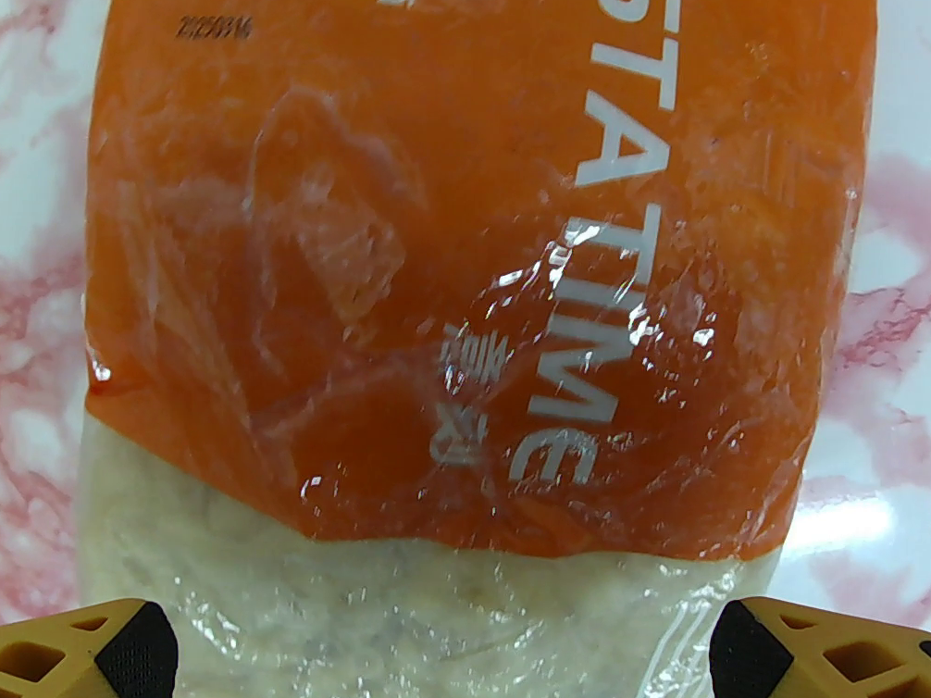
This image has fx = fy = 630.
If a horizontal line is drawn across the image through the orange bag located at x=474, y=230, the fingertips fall below it.
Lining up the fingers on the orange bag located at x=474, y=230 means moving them 1 cm to the right and 5 cm up.
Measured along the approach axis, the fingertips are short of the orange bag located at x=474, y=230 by 3 cm.
